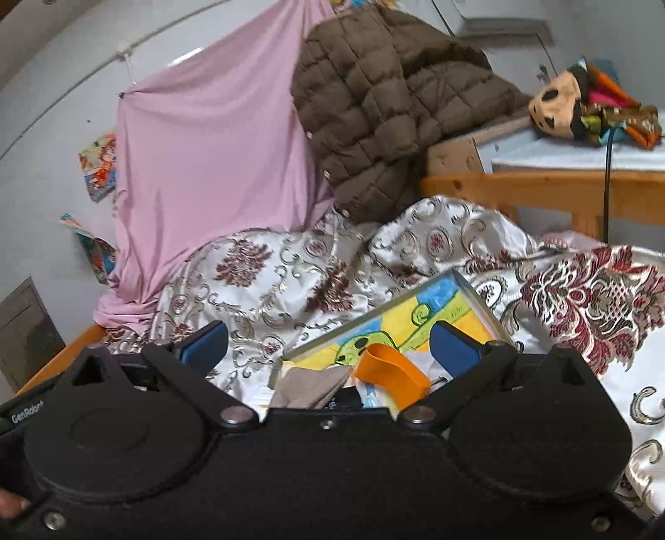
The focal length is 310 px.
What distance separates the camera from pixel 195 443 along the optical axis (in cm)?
4.6

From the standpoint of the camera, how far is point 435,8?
123.5 centimetres

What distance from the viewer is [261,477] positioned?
0.142 ft

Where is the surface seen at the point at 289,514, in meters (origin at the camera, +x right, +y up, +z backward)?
(-0.008, -0.040, -0.038)

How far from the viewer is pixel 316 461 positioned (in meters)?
0.047

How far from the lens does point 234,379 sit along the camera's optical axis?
2.141ft

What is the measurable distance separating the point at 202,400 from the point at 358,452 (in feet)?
0.120

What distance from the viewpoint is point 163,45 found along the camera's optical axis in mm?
1258

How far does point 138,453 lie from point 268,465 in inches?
1.01

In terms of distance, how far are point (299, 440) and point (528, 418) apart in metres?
0.047

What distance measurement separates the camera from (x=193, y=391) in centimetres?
6.4

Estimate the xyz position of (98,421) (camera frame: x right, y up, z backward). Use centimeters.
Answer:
(-5.1, -3.3, -4.5)

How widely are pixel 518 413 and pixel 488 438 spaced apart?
0.035ft

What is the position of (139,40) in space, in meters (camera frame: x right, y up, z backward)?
(-1.209, 1.380, -1.223)

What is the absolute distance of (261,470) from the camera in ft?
0.146

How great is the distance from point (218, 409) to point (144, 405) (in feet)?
0.057

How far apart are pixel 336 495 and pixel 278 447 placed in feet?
0.046

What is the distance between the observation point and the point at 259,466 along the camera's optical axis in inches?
1.78
